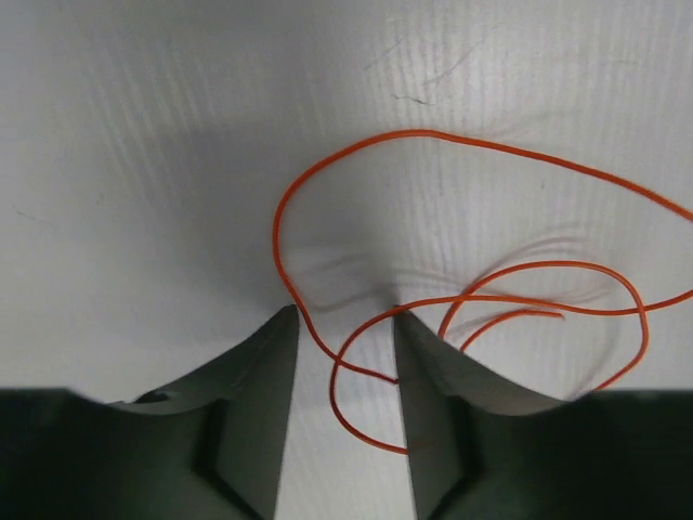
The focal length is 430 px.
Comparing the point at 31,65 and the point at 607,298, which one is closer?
the point at 31,65

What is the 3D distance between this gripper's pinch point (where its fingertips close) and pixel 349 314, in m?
0.004

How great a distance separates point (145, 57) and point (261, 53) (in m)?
0.031

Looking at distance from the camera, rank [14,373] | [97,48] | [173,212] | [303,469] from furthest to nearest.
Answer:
[303,469] > [14,373] > [173,212] > [97,48]

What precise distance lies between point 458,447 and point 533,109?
103mm

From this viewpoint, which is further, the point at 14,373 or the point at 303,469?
the point at 303,469

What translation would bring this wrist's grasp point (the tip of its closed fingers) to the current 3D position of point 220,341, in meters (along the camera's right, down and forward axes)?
(-0.045, 0.010, 0.006)

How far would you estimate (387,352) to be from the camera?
6.37 inches

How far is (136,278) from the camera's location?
14.2 centimetres

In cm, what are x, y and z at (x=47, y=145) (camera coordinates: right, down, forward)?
(-8.8, -3.5, 12.2)

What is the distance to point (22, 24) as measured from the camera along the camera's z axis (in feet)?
0.359

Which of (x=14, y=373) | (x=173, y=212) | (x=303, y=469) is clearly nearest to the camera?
(x=173, y=212)

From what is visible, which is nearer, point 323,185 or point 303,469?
point 323,185

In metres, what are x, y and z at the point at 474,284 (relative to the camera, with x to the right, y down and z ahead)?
(0.045, 0.006, 0.152)

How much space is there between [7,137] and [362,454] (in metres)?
0.171

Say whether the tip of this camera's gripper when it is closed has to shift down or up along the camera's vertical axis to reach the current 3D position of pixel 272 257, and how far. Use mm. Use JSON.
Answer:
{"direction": "up", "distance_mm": 20}

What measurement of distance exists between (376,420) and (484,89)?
0.131m

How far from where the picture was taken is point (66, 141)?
0.122m

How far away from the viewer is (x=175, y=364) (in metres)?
0.158

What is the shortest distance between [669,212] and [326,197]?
0.118 metres

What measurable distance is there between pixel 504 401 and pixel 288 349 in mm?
83

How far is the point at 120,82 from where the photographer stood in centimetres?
11.7

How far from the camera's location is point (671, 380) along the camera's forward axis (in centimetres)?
17.8

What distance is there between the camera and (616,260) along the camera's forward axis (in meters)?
0.151

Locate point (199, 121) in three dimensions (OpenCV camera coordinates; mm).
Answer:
(-43, -42, 122)

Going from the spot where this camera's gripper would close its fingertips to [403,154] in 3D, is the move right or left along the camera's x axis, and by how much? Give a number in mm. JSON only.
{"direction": "right", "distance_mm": 18}

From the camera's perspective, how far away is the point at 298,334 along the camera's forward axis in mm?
155
